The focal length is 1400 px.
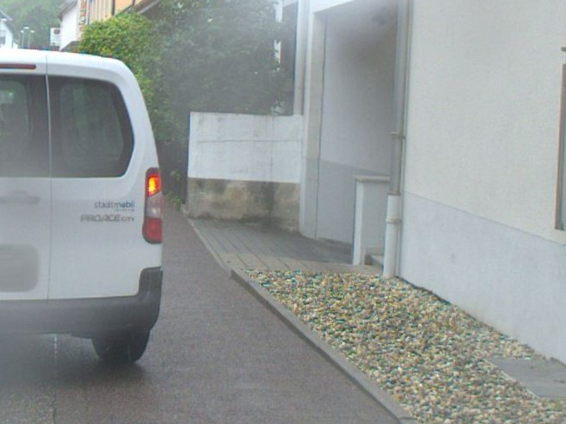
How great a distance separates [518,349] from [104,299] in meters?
2.95

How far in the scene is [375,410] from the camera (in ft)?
24.4

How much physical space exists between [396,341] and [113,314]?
8.05 ft

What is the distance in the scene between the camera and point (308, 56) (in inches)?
745

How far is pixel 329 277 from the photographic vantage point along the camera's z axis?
12.6m

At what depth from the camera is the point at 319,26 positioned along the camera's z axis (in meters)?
18.4

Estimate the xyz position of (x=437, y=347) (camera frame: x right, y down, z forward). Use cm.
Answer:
(98, 81, 925)

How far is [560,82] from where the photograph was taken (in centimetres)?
907

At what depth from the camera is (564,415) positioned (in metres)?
7.50

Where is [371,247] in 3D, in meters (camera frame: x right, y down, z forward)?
(0.90, 0.34, 14.73)

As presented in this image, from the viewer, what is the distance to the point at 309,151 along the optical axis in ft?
61.4

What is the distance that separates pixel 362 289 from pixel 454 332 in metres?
2.01

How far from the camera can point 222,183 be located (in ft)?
61.5

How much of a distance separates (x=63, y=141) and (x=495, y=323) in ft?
12.9

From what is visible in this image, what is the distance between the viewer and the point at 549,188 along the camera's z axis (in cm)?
921

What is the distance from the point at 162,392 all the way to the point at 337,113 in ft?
36.8

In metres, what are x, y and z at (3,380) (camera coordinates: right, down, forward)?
(-1.46, 0.85, 7.35)

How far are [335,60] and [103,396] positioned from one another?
11.5m
